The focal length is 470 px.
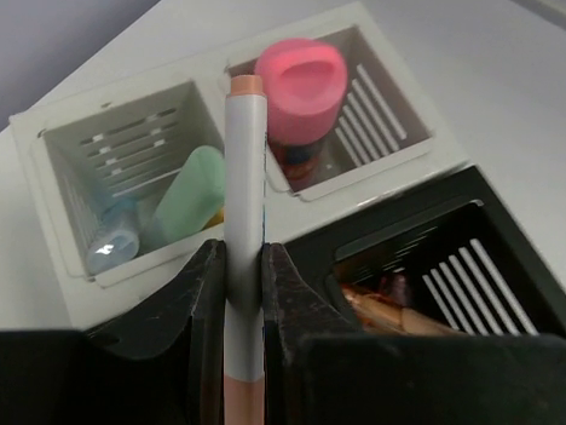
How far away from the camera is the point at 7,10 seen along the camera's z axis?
1.030 feet

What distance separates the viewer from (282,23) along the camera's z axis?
410mm

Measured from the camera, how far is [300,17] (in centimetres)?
41.4

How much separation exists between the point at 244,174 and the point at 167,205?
0.239ft

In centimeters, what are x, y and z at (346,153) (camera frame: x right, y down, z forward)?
(4.0, -3.8, 30.3)

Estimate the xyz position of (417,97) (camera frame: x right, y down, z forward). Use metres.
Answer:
(0.065, -0.055, 0.228)

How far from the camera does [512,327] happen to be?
0.726 ft

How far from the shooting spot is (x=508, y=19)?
438mm

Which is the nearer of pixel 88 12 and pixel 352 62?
pixel 352 62

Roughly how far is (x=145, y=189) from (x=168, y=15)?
0.192 metres

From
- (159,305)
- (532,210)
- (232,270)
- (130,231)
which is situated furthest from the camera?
(532,210)

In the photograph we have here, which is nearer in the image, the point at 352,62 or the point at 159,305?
the point at 159,305

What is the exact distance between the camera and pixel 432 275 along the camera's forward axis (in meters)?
0.271

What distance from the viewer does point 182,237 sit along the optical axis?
19.5 cm

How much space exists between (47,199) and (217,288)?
11.8cm

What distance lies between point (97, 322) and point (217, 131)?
0.094 m

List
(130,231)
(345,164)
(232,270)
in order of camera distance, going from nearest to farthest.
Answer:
(232,270), (130,231), (345,164)

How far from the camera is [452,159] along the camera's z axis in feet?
0.714

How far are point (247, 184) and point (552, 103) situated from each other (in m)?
0.368

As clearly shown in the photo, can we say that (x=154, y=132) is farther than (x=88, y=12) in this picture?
No

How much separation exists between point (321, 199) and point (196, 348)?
0.131 m

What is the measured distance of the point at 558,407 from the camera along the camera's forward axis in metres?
0.032

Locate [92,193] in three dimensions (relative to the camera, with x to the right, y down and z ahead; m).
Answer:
(-0.108, -0.011, 0.262)
